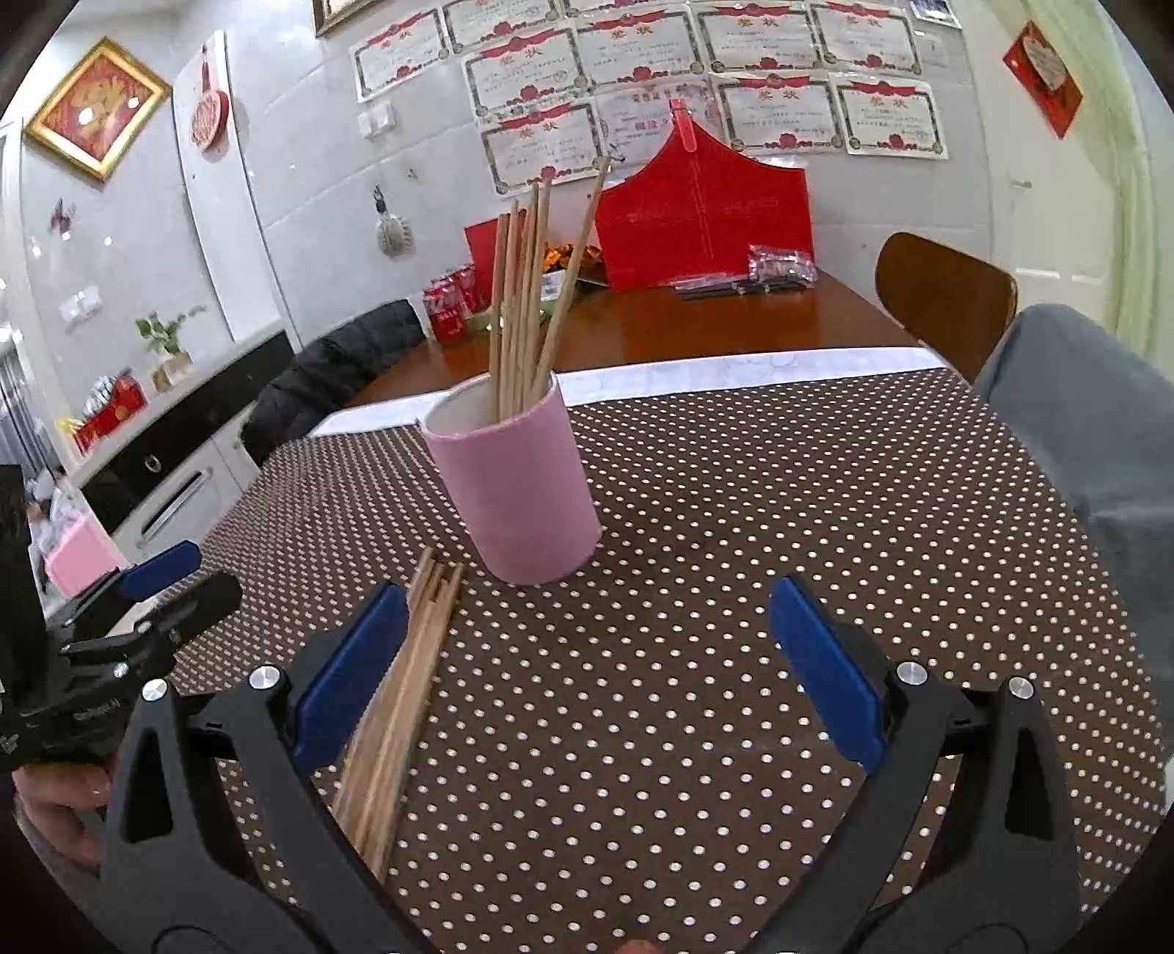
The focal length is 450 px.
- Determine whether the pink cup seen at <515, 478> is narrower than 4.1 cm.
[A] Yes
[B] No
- B
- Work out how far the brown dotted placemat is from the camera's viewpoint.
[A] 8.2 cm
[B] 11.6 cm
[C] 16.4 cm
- C
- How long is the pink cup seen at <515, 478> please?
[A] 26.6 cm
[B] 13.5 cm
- B
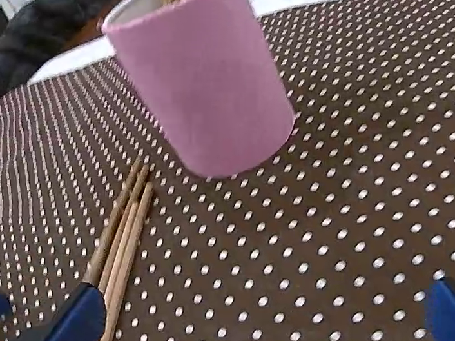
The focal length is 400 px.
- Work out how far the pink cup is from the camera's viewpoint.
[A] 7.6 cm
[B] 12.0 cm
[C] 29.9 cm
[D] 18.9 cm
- D
